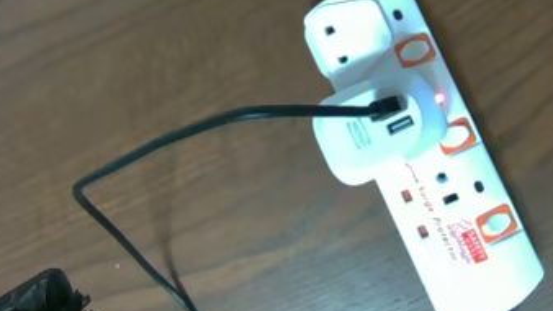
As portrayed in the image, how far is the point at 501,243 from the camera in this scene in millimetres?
293

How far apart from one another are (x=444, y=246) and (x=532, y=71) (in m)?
0.118

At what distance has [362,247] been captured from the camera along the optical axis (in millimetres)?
344

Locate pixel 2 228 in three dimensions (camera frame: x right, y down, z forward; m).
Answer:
(-0.207, 0.054, 0.429)

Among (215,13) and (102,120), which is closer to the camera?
(215,13)

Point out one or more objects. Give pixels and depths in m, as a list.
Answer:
- charger [368,139]: 0.278 m
- socket [419,164]: 0.302 m

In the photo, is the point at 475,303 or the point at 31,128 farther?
the point at 31,128

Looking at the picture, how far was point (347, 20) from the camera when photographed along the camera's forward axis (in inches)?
11.96

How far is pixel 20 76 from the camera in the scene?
0.414 m

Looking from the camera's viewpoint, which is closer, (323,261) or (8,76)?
(323,261)

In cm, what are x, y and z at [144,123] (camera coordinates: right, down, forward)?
(-9.2, -2.3, 38.5)

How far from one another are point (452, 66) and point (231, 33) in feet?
0.485

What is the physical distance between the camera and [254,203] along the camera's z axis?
364 mm

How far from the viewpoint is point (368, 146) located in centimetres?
27.9

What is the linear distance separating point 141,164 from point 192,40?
0.313 feet

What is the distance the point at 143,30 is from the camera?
1.245 feet

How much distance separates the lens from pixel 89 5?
1.284 ft

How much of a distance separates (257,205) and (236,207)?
0.61 inches
